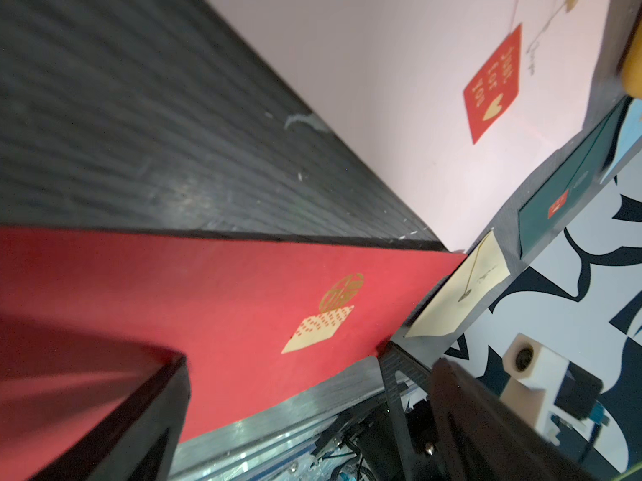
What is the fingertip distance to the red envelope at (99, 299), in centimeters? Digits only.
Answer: 6.5
